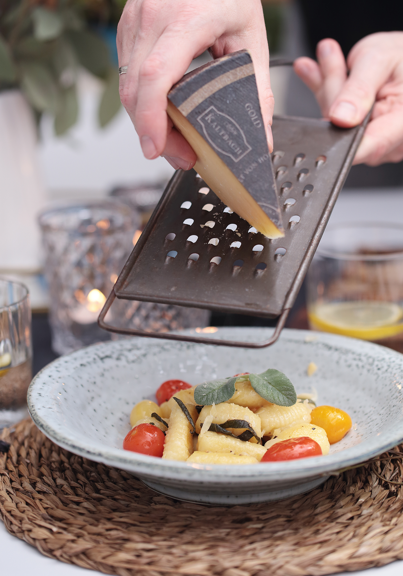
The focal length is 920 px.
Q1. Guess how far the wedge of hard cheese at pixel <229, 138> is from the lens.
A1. Around 482 millimeters.

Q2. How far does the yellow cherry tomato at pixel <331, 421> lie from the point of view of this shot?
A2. Around 549 millimeters.

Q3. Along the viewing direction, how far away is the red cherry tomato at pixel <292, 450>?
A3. Around 496 millimeters.

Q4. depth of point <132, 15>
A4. Around 518 millimeters.

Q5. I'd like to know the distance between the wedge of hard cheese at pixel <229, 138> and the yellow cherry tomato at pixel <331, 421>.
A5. Around 183 millimeters.

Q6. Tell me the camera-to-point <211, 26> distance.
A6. Around 504 millimeters.

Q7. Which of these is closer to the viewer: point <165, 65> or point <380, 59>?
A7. Point <165, 65>.

